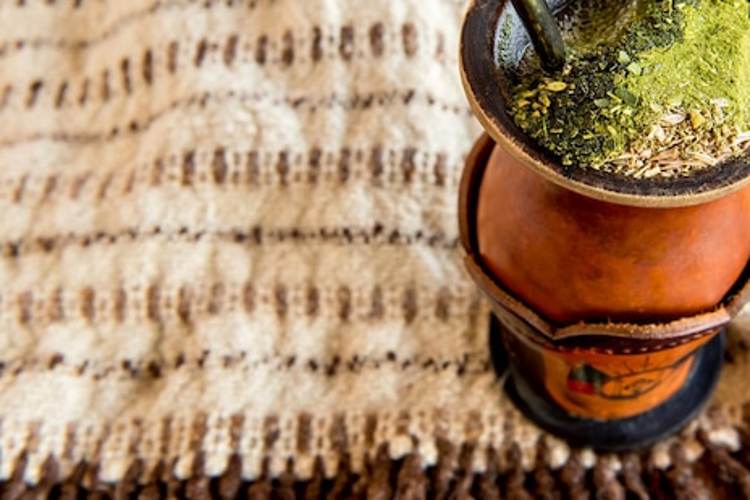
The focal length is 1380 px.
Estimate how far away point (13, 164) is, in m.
0.430
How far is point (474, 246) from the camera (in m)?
0.353
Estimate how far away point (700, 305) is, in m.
0.332
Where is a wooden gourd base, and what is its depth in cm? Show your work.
Position in the image: (610, 427)
Endpoints: (506, 395), (705, 405)
Apparent size = √((705 − 506)² + (405 − 395)²) = 199 px
Real size ≈ 5.6 cm
Depth = focal length × real size ÷ apparent size = 1380 × 5.6 ÷ 199 = 38.8 cm
